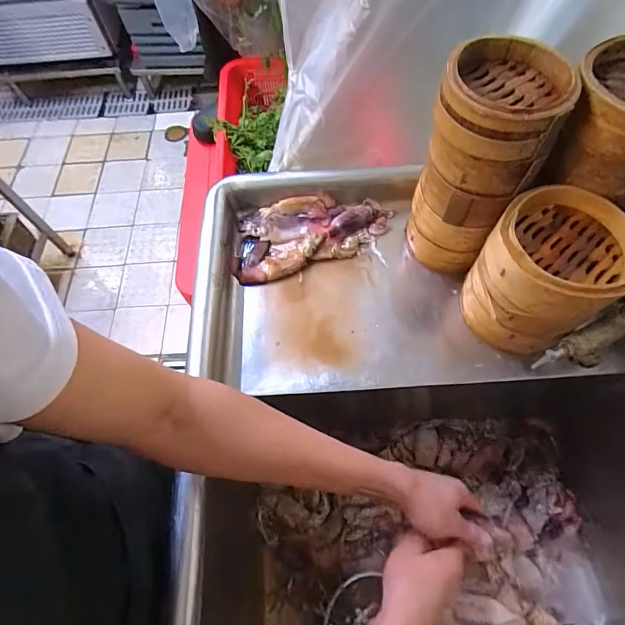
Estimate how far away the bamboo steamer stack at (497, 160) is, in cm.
55.6
